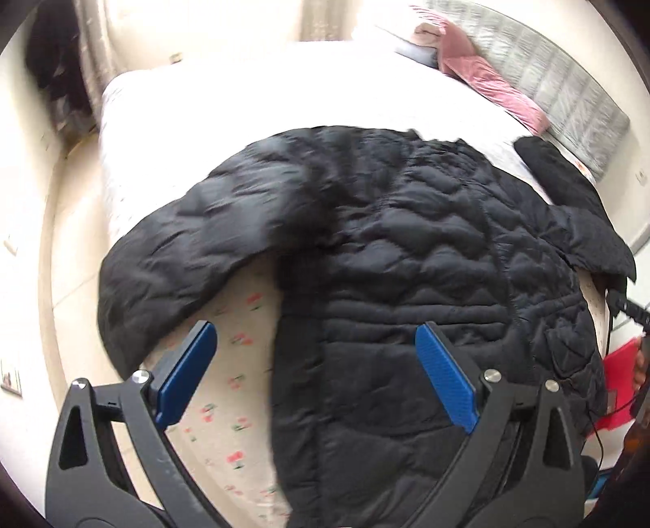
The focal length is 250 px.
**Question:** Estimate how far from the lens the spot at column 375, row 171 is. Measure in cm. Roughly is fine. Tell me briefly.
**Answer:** From the viewpoint of this photo, the spot at column 375, row 171 is 33 cm away.

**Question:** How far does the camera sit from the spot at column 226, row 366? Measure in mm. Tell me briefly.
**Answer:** The spot at column 226, row 366 is at a depth of 198 mm.

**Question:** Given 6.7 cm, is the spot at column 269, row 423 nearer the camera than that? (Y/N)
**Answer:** N

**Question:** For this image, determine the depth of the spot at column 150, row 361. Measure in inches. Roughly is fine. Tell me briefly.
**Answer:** Measured from the camera, the spot at column 150, row 361 is 7 in away.

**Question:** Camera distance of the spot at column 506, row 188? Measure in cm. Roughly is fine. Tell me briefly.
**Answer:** The camera is separated from the spot at column 506, row 188 by 39 cm.

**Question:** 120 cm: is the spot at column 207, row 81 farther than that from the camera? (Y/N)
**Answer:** N

